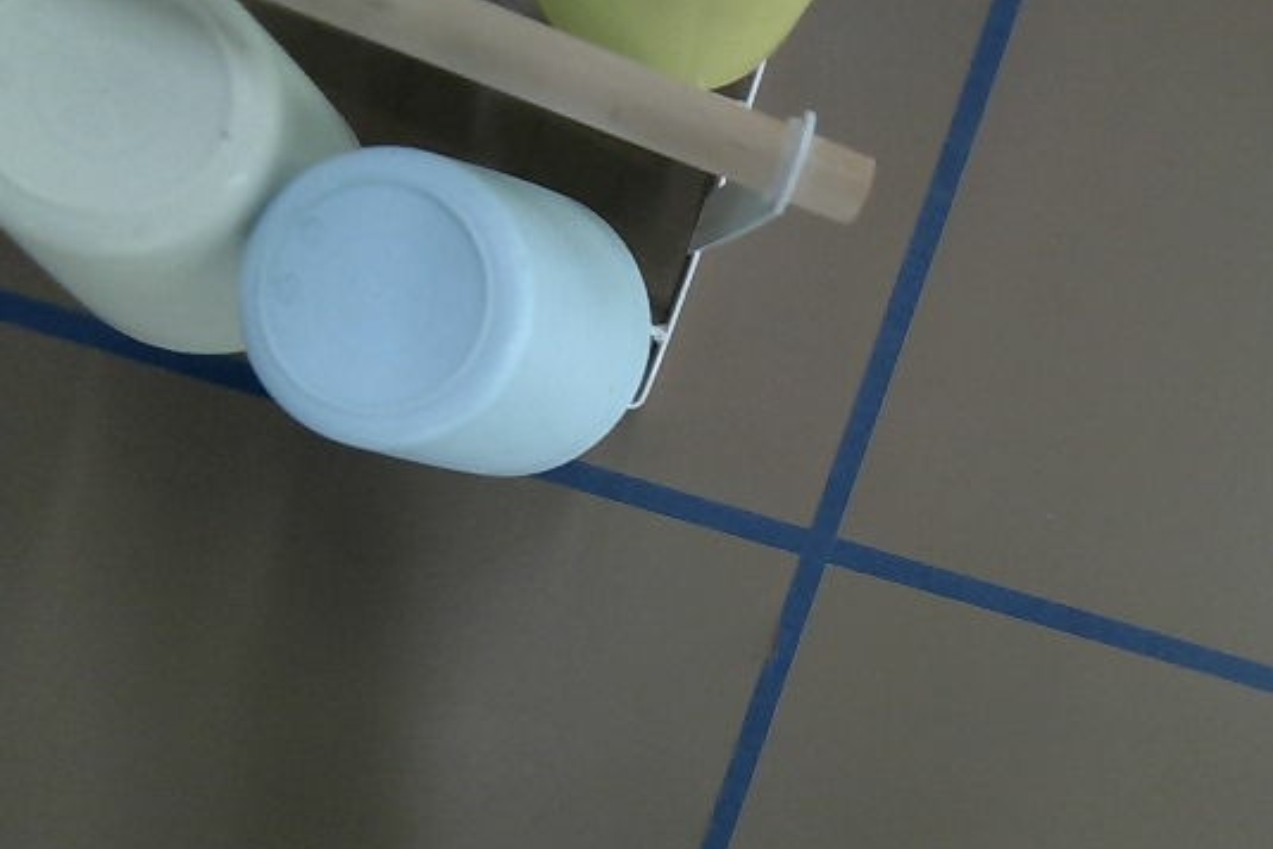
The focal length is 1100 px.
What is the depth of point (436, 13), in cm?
18.7
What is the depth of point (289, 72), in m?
0.21
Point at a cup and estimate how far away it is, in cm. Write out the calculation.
Location: (446, 315)
Opposite edges: (409, 457), (482, 169)
Apparent size = √((482 − 409)² + (457 − 169)²) = 297 px
Physical size ≈ 5.7 cm
Distance from the camera = focal length × physical size ÷ apparent size = 1100 × 5.7 ÷ 297 = 21.1 cm
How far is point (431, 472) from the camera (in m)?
0.36
